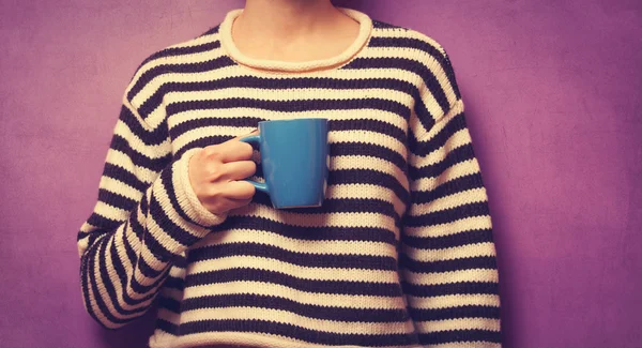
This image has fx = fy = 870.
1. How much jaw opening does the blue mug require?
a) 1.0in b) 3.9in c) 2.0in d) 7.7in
b)
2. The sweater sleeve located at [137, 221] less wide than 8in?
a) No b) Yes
b)
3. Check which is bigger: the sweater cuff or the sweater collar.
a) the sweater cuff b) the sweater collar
b)
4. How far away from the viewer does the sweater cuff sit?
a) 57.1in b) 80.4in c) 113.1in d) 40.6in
d)
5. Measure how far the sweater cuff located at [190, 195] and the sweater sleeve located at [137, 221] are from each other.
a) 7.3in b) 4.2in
b)
